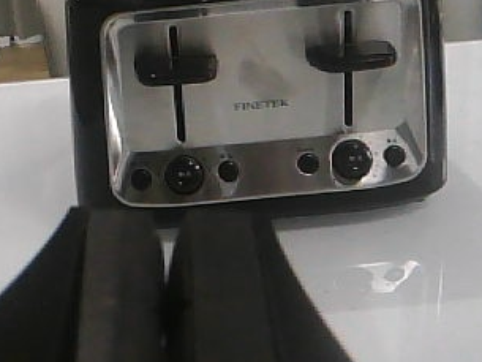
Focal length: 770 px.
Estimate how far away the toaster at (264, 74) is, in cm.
51.2
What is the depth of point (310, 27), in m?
0.506
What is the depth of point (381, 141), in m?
0.529
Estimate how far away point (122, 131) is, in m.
0.517
